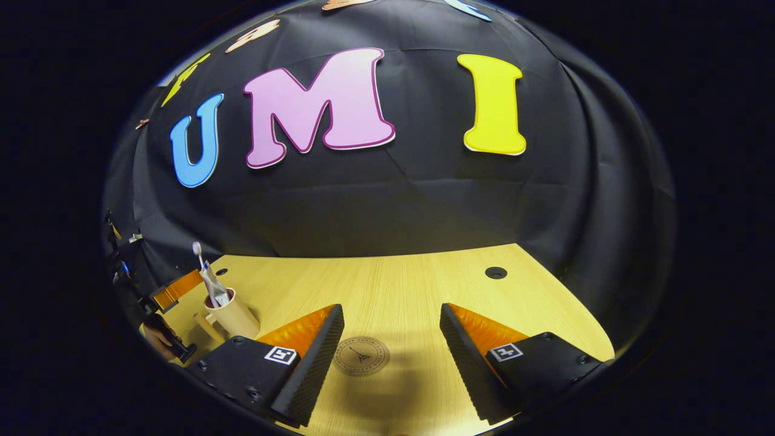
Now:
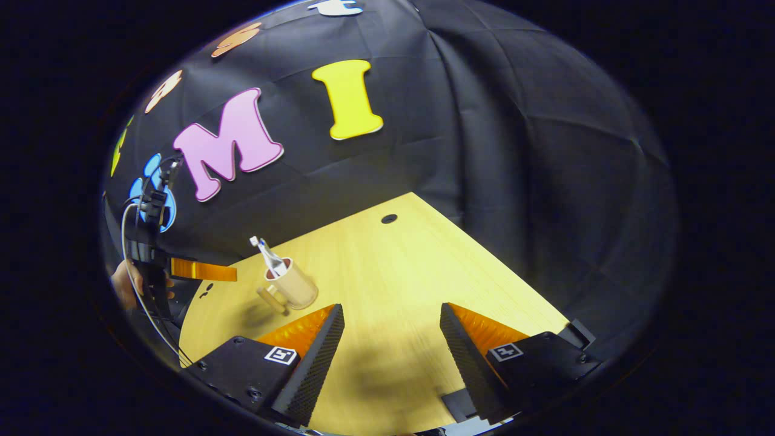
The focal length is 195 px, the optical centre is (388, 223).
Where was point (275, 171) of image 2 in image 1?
[371, 161]
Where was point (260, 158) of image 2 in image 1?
[358, 135]
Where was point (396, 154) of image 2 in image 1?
[525, 192]
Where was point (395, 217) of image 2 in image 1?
[503, 272]
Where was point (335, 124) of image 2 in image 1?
[473, 127]
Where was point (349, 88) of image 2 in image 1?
[499, 91]
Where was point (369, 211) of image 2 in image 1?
[465, 253]
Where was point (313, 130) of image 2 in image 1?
[442, 125]
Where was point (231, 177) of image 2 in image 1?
[306, 148]
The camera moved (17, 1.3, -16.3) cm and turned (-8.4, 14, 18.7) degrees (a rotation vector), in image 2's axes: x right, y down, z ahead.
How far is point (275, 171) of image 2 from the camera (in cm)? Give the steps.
Same point in image 1: (371, 161)
Lens distortion: too large to triangulate
Depth ≈ 52.1 cm
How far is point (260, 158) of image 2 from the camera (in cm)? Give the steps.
Same point in image 1: (358, 135)
Lens distortion: too large to triangulate
Depth ≈ 47.2 cm
